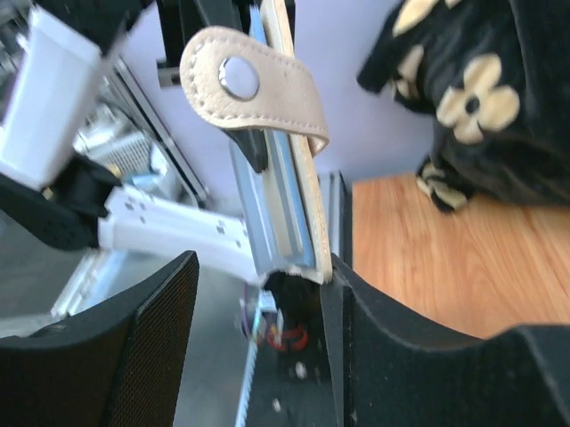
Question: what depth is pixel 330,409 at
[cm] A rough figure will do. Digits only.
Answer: 44

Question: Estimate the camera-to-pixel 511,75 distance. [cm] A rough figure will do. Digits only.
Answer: 42

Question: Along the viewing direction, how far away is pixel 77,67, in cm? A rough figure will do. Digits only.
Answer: 28

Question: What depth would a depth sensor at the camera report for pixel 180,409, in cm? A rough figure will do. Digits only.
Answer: 51

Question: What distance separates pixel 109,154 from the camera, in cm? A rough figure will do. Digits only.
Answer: 100

